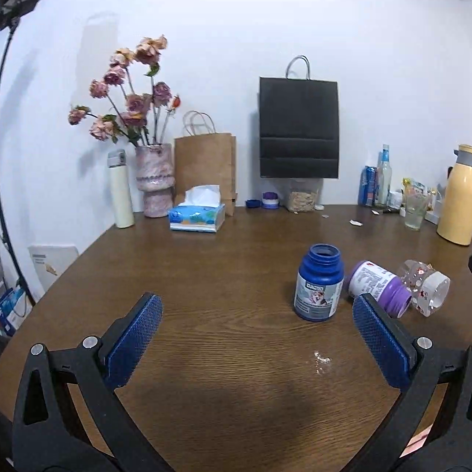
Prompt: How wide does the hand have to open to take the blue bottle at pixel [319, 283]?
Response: 60 millimetres

